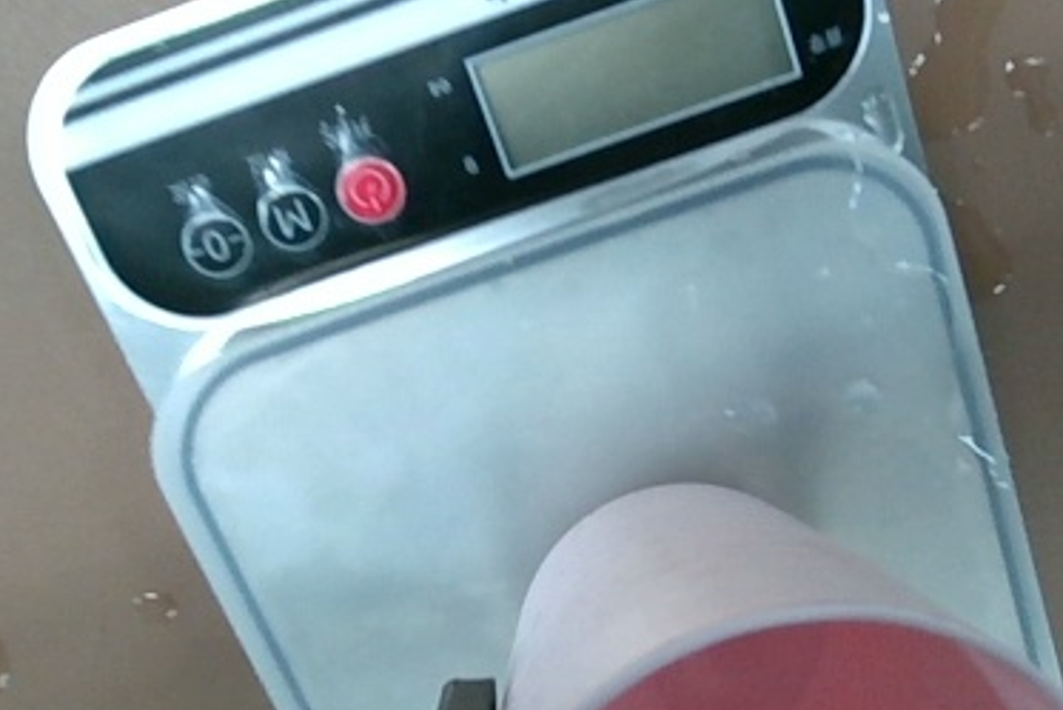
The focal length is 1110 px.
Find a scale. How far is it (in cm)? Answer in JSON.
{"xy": [517, 212], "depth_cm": 19.6}
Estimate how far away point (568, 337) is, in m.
0.190
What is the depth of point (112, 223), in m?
0.193
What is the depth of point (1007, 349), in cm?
23.5
